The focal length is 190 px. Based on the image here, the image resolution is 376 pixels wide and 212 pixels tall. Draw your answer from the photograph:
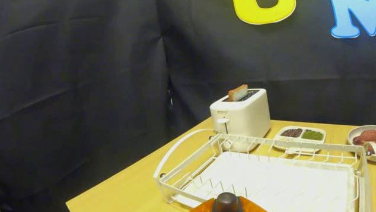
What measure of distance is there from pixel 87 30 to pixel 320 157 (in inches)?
44.88

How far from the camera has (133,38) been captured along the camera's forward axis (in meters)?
1.006

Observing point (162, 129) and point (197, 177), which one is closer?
point (197, 177)

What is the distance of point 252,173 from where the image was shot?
1.389 ft

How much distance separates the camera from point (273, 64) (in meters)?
0.733

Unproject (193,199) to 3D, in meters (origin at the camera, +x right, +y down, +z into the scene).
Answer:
(0.004, 0.186, 0.307)

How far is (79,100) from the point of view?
0.854 m

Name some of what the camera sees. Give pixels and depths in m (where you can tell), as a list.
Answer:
- white toaster (240, 115): 0.527 m
- white wire dish rack (270, 183)
- pale wooden table (123, 204): 0.407 m

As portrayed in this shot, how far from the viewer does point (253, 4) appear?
2.323 ft

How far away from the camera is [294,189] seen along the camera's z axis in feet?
1.056

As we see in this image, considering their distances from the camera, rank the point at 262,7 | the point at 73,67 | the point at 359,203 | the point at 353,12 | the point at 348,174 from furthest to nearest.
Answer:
1. the point at 73,67
2. the point at 262,7
3. the point at 353,12
4. the point at 348,174
5. the point at 359,203

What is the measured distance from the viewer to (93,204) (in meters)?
0.422

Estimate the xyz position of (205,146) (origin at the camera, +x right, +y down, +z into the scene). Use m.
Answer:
(0.043, 0.117, 0.490)

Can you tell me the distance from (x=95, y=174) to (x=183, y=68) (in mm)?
823

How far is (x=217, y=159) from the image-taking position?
1.724 feet

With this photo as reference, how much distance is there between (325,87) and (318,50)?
0.551ft

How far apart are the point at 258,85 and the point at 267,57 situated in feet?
0.486

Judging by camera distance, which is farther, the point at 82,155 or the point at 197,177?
the point at 82,155
